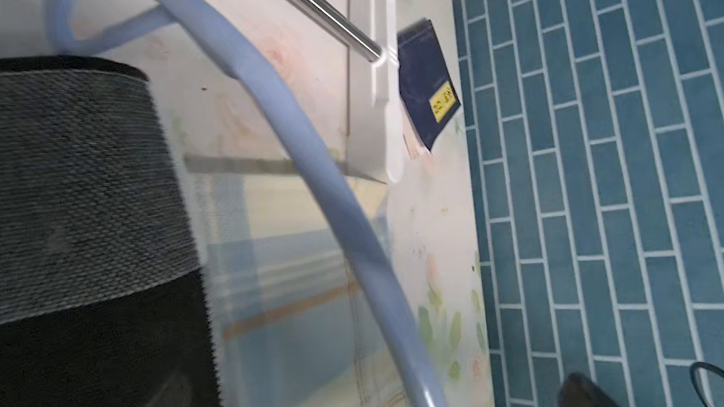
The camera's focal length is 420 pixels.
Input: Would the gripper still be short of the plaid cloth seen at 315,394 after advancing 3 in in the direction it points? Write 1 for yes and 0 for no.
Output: 1
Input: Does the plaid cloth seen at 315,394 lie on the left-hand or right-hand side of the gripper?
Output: Left
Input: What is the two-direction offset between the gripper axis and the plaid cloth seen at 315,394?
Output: Left by 1.5 in, down by 7.6 in
